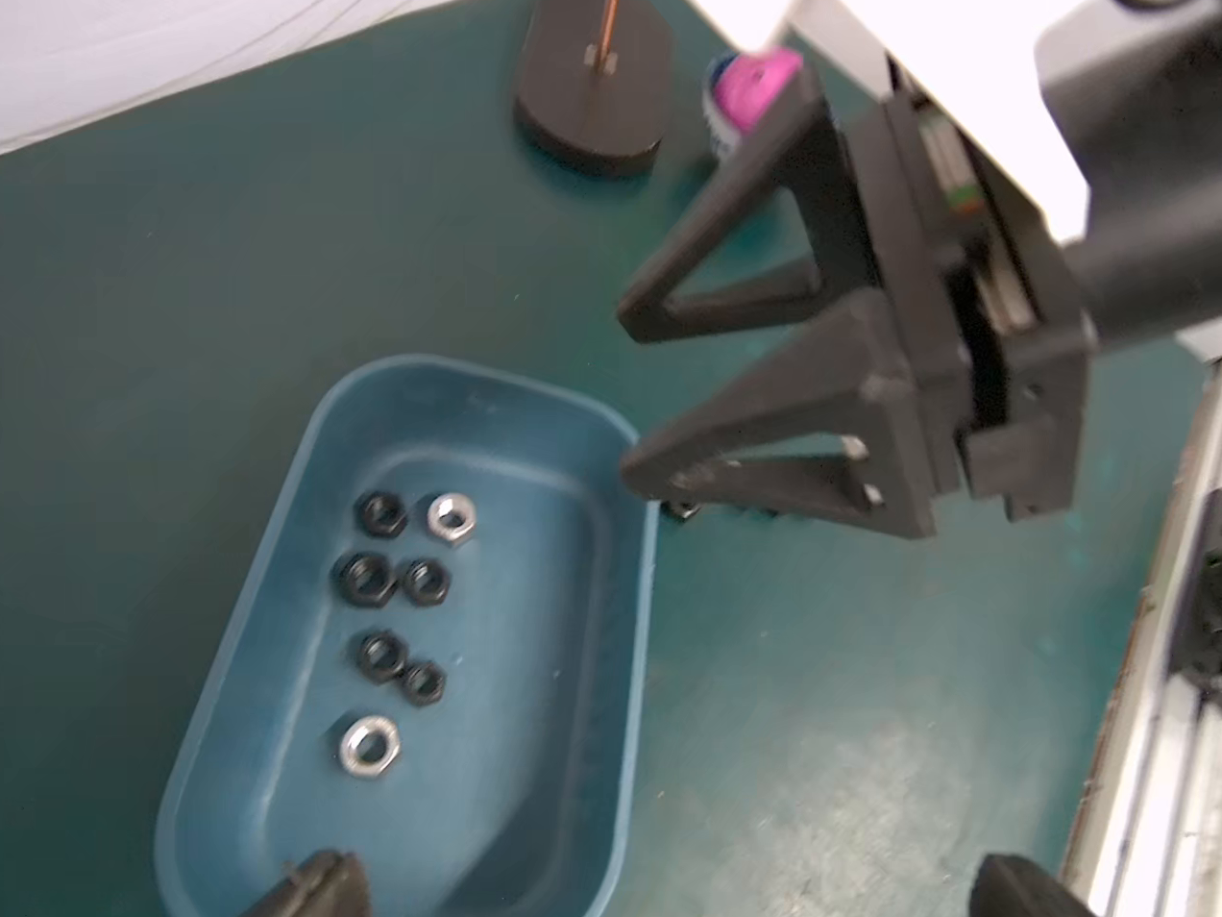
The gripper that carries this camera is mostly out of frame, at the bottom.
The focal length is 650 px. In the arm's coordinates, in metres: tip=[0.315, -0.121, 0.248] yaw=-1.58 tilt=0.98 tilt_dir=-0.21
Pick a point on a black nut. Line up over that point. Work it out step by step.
Black nut: at (363, 575)
Where the gripper would land: (522, 889)
Error right in the image ≈ -0.091 m
Error up in the image ≈ 0.131 m
Image right, in the arm's axes = (cos(yaw), sin(yaw)) = (cos(-1.58), sin(-1.58)) = (-0.009, -1.000)
Image up, in the arm's axes = (-sin(yaw), cos(yaw)) = (1.000, -0.009)
Move = error right × image right + error up × image up = -0.091 × (-0.009, -1.000) + 0.131 × (1.000, -0.009) = (0.132, 0.090) m
Goal = tip + move = (0.315, -0.121) + (0.132, 0.090) = (0.447, -0.031) m
Distance to move = √(0.132² + 0.090²) = 0.160 m
Lined up before moving (within 0.02 m)? 0.160 ≥ 0.02, so no
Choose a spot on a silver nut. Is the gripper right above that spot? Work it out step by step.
Silver nut: at (452, 510)
Where the gripper would land: (522, 889)
Error right in the image ≈ -0.055 m
Error up in the image ≈ 0.172 m
Image right, in the arm's axes = (cos(yaw), sin(yaw)) = (cos(-1.58), sin(-1.58)) = (-0.009, -1.000)
Image up, in the arm's axes = (-sin(yaw), cos(yaw)) = (1.000, -0.009)
Move = error right × image right + error up × image up = -0.055 × (-0.009, -1.000) + 0.172 × (1.000, -0.009) = (0.172, 0.053) m
Goal = tip + move = (0.315, -0.121) + (0.172, 0.053) = (0.487, -0.068) m
Distance to move = √(0.172² + 0.053²) = 0.180 m
Lined up (within 0.02 m)? 0.180 ≥ 0.02, so no
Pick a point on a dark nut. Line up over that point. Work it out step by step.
Dark nut: at (382, 655)
Where the gripper would land: (522, 889)
Error right in the image ≈ -0.076 m
Error up in the image ≈ 0.094 m
Image right, in the arm's axes = (cos(yaw), sin(yaw)) = (cos(-1.58), sin(-1.58)) = (-0.009, -1.000)
Image up, in the arm's axes = (-sin(yaw), cos(yaw)) = (1.000, -0.009)
Move = error right × image right + error up × image up = -0.076 × (-0.009, -1.000) + 0.094 × (1.000, -0.009) = (0.095, 0.075) m
Goal = tip + move = (0.315, -0.121) + (0.095, 0.075) = (0.410, -0.046) m
Distance to move = √(0.095² + 0.075²) = 0.121 m
Lined up before moving (within 0.02 m)? 0.121 ≥ 0.02, so no
